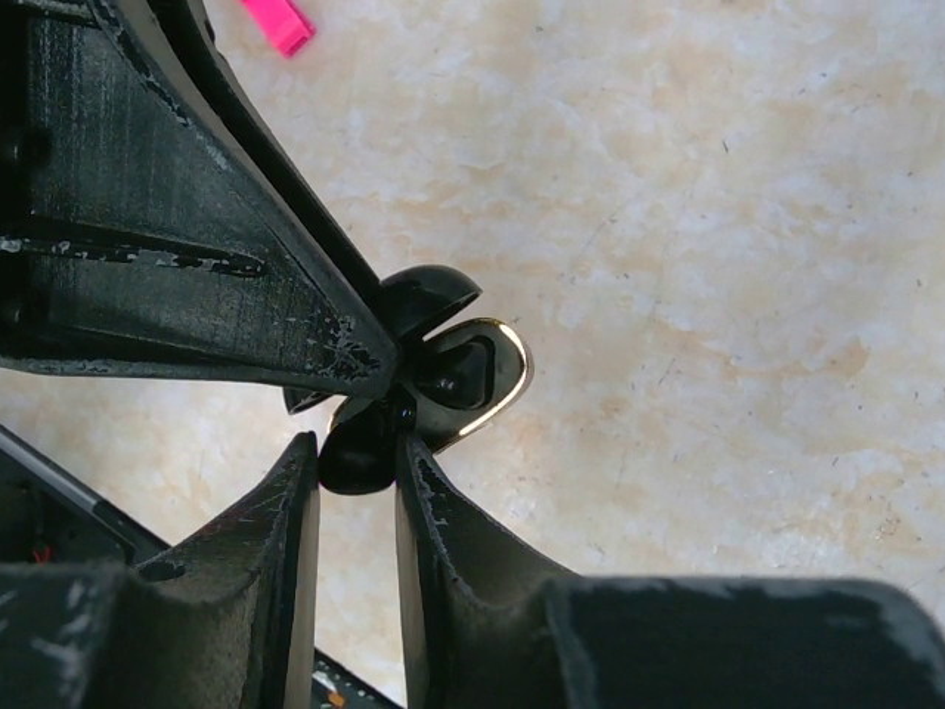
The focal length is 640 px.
The estimated depth of the pink clip near (288, 30) from the camera is 42.6 cm.
To line the gripper up with the pink clip near (288, 30), it needs to move 5.5 cm to the left.
